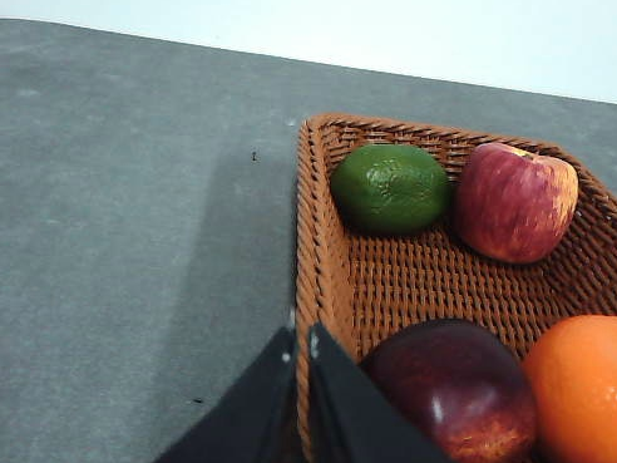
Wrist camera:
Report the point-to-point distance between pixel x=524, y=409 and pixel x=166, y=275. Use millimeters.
Around 204mm.
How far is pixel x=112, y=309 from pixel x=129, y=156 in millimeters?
Around 175mm.
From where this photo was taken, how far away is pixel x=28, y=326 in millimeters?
Around 282mm.
